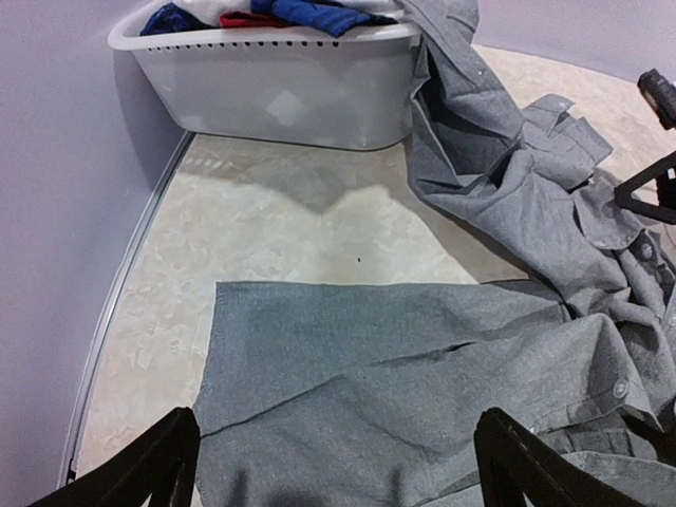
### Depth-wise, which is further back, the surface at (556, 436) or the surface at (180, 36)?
the surface at (180, 36)

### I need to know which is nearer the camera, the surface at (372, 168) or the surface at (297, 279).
the surface at (297, 279)

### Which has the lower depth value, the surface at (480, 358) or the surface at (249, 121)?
the surface at (480, 358)

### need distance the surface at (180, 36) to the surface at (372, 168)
21.2 centimetres

